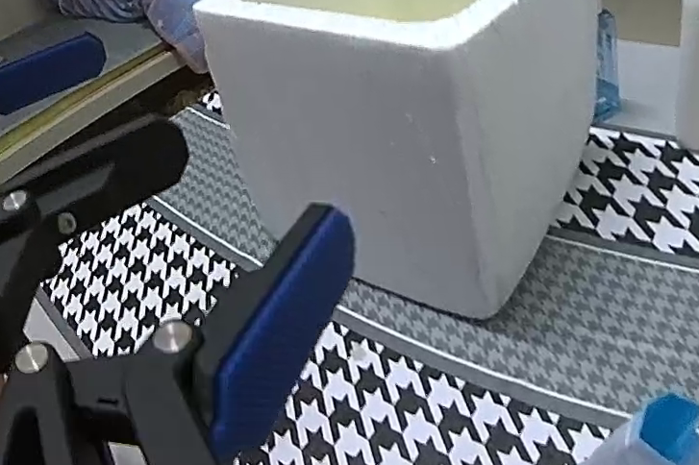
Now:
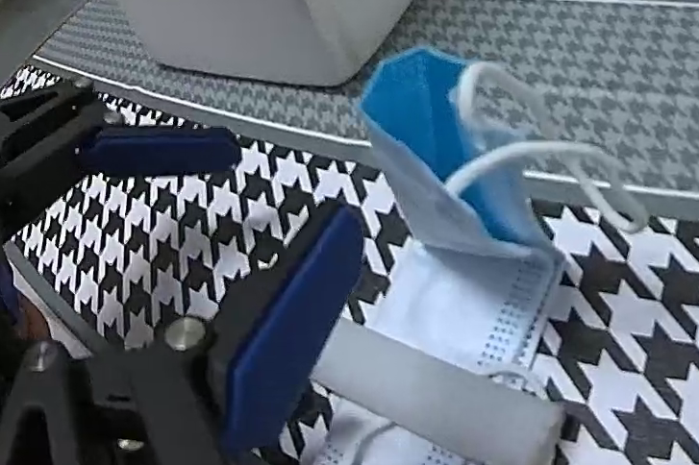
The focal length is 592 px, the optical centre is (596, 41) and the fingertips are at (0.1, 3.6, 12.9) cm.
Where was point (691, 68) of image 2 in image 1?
out of view
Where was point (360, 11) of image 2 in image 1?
[510, 262]
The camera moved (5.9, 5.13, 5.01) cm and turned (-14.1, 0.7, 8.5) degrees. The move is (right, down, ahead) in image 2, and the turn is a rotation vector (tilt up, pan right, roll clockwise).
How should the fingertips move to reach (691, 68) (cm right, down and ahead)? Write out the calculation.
In image 1: out of view, so can't triangulate
Estimated depth ≈ 19.4 cm
Right of the camera = (x - centre x) * depth / focal length = (691 - 596) * 19.4 / 592 = 3.1 cm
Down from the camera = (y - centre y) * depth / focal length = (68 - 41) * 19.4 / 592 = 0.9 cm
From the fingertips = (right, down, depth) - fingertips = (3.1, 0.9, 19.4) - (0.1, 3.6, 12.9) = (3.0, -2.7, 6.5) cm
Between the fingers? no
